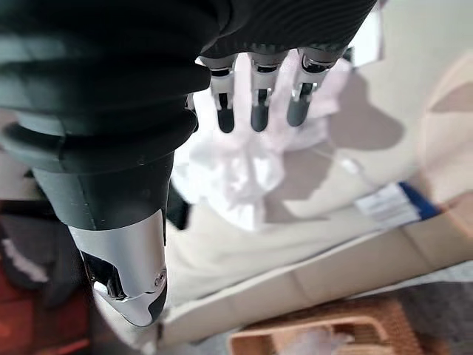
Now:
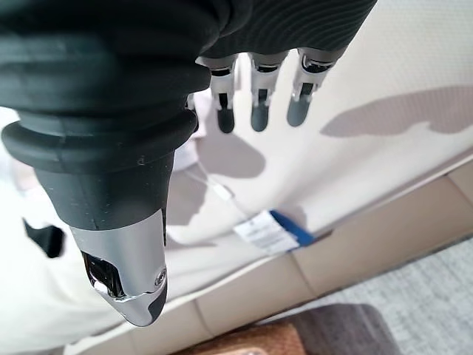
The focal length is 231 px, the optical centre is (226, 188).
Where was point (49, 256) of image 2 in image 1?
[179, 228]
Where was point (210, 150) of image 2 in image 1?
[340, 125]
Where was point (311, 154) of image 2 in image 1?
[458, 121]
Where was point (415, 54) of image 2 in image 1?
out of view
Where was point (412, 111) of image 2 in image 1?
out of view
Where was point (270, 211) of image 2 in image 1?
[400, 183]
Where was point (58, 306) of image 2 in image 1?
[179, 270]
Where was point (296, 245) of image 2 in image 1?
[417, 218]
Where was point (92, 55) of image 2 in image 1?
on the gripper
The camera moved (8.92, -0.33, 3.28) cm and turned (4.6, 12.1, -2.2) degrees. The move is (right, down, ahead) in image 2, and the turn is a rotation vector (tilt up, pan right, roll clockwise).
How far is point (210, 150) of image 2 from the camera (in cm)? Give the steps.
Match in image 1: (340, 125)
Lens distortion: small
With the camera's turn undone = (340, 125) rotated by (-4.6, -12.1, 2.2) degrees = (285, 152)
Shift in x = 285 − 210 = 75 px
Pixels from centre = 285 − 226 = 59 px
Depth = (focal length × move right − pixels from centre × move ahead) / shift = (231 × 8.92 − 59 × 3.28) / 75 = (2060.52 − 193.52) / 75 = 1867 / 75 = 24.9 cm
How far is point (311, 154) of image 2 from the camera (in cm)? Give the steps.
Match in image 1: (458, 121)
Lens distortion: small
With the camera's turn undone = (458, 121) rotated by (-4.6, -12.1, 2.2) degrees = (375, 156)
Shift in x = 375 − 311 = 64 px
Pixels from centre = 375 − 226 = 149 px
Depth = (focal length × move right − pixels from centre × move ahead) / shift = (231 × 8.92 − 149 × 3.28) / 64 = (2060.52 − 488.72) / 64 = 1571.8 / 64 = 24.6 cm
